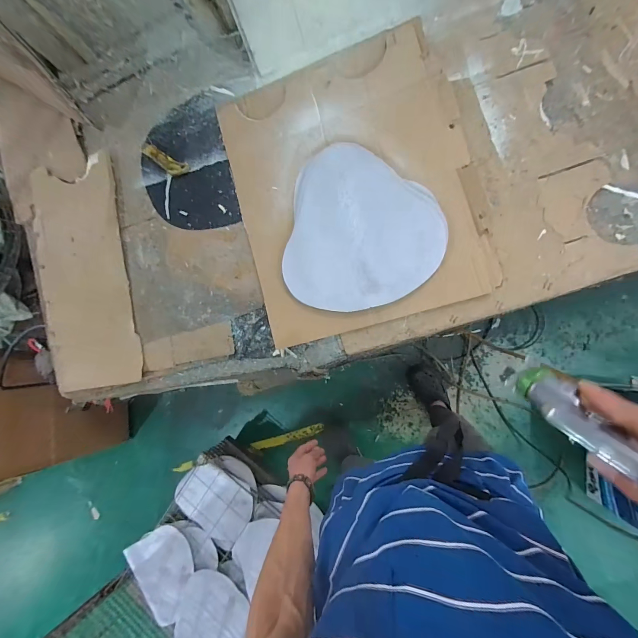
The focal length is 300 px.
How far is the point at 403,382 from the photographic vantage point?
134.7cm

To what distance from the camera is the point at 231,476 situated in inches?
47.40

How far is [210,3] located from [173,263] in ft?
2.081

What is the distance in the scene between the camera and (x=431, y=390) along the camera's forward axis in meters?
1.286

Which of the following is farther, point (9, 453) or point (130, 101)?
point (9, 453)

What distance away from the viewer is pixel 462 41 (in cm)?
67.4

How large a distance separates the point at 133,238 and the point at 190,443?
112.4 cm

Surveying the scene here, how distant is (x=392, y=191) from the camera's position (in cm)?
63.1

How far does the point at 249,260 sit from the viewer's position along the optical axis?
2.438 feet

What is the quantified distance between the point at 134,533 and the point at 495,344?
199.0cm

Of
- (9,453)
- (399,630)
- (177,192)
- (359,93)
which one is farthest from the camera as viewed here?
(9,453)

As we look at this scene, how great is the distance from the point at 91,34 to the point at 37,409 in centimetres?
125.0

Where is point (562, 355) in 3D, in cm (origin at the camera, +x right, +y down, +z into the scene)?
(97.5, 14.8, 121.9)

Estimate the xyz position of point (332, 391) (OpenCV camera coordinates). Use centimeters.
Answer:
(6.1, 33.6, 141.5)

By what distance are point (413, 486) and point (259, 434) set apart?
119.7 centimetres

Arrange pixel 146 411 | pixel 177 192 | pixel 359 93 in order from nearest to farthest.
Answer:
pixel 359 93
pixel 177 192
pixel 146 411

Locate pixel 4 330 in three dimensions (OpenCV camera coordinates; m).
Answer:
(-1.175, 0.043, 1.140)

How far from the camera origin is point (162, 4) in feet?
2.345

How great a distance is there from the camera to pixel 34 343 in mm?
1090

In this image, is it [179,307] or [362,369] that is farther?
[362,369]

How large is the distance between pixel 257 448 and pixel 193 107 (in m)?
1.328

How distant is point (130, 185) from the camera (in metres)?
0.794

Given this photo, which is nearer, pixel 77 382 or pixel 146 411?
pixel 77 382
